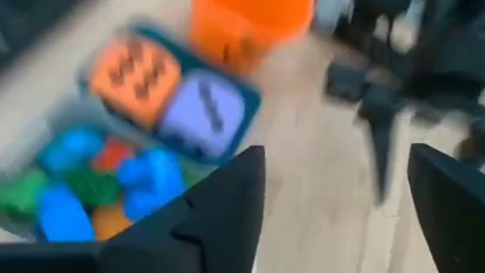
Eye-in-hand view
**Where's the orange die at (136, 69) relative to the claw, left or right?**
left

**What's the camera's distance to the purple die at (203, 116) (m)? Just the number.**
0.430

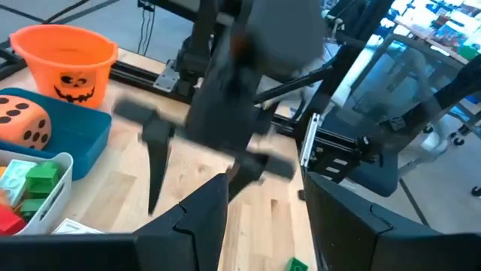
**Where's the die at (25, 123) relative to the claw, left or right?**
left

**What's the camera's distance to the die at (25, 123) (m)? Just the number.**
0.378

